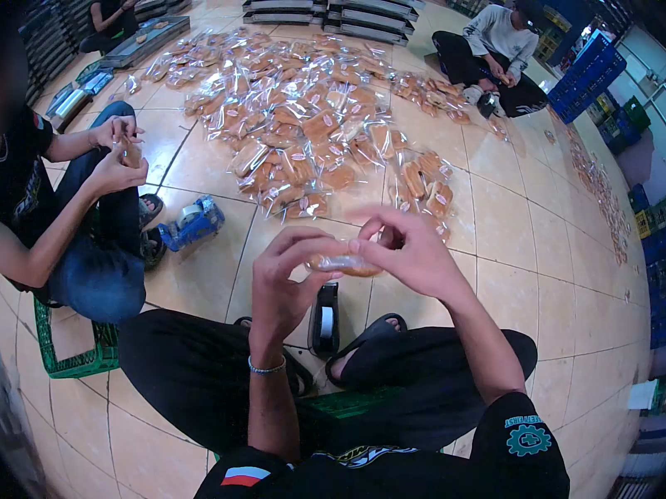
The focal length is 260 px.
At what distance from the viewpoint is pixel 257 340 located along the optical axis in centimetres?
26.4

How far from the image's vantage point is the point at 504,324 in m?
0.80

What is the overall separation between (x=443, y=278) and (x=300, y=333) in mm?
526

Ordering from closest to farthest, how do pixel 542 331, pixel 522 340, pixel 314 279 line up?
1. pixel 314 279
2. pixel 522 340
3. pixel 542 331

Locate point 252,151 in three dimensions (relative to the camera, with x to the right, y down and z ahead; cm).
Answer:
(-27.1, -32.5, 77.9)

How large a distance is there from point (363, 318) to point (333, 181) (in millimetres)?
445

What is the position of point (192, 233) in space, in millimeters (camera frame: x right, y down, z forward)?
(-415, -47, 671)

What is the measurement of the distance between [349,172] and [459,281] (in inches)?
26.31

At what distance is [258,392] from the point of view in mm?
278

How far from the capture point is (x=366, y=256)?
26.5 cm

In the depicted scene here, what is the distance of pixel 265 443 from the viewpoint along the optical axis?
264mm

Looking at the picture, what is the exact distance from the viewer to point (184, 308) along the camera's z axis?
652mm

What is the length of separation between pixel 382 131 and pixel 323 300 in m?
0.66

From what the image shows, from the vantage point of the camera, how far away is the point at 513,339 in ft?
1.33

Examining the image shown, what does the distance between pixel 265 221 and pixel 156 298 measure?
1.421 feet

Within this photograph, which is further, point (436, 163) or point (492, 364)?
point (436, 163)

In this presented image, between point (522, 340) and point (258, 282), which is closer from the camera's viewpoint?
point (258, 282)

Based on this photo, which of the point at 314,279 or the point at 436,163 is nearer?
the point at 314,279

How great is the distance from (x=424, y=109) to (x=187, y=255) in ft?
3.92

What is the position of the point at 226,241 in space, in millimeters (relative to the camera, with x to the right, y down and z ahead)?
(-323, -25, 726)

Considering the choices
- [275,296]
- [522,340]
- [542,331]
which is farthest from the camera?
[542,331]

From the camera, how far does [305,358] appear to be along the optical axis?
0.66 meters

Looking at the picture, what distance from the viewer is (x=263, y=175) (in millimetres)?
781
